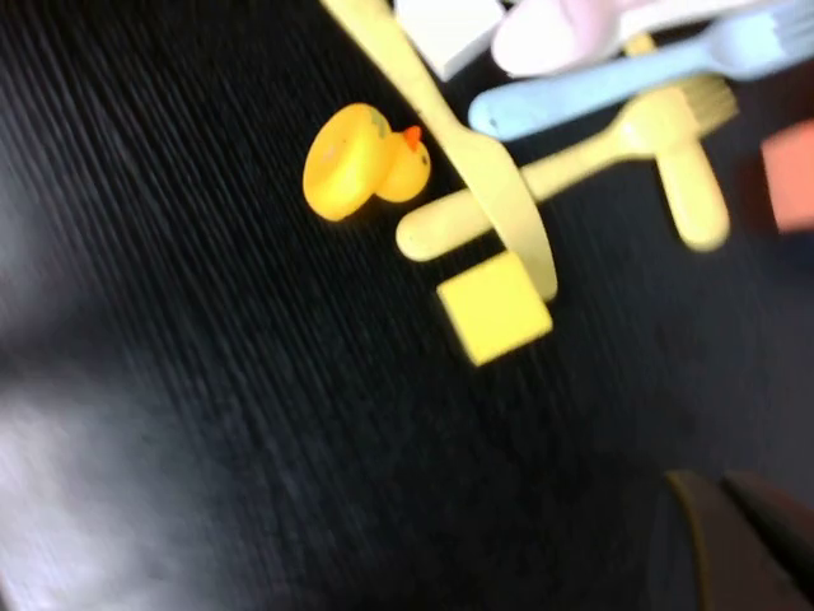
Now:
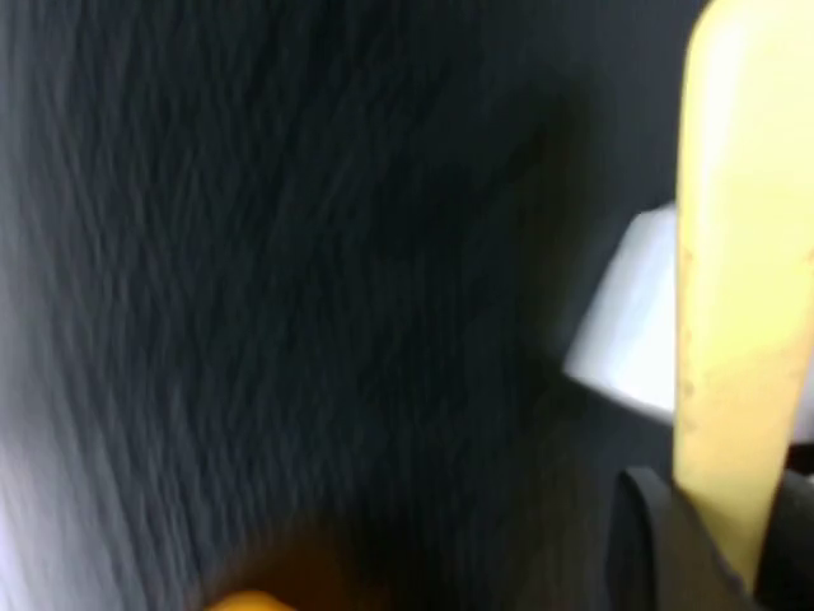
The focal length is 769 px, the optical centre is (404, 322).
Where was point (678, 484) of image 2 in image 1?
on the gripper
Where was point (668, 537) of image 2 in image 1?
on the gripper
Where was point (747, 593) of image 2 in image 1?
on the gripper
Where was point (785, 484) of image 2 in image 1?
on the gripper
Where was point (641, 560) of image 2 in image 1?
on the gripper
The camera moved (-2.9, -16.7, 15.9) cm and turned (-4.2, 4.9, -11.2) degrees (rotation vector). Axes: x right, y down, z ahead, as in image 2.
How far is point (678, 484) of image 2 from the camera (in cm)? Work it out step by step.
In image 1: it moves with the camera, so can't triangulate
Depth ≈ 10.3 cm
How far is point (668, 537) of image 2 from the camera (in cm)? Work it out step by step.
In image 1: it moves with the camera, so can't triangulate
Depth ≈ 9.3 cm
